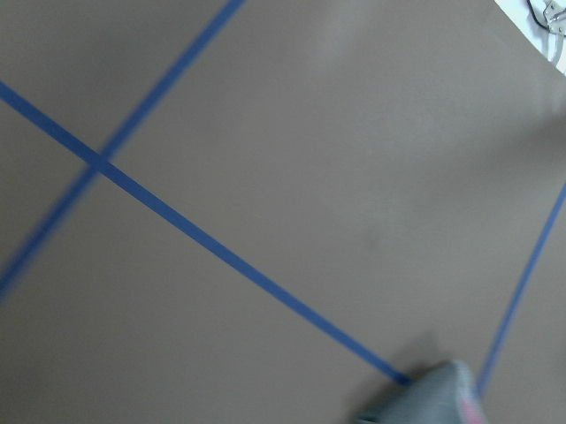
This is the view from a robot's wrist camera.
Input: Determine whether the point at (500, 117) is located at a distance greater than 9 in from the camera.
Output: yes
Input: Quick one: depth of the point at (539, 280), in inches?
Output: The point at (539, 280) sits about 17.7 in away.
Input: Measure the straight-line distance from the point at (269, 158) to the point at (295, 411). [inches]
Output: That's roughly 8.5 in.
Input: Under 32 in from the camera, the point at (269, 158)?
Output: yes
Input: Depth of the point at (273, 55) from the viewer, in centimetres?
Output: It's roughly 35.8 cm from the lens.
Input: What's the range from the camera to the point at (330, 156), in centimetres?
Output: Estimated at 37.3 cm.
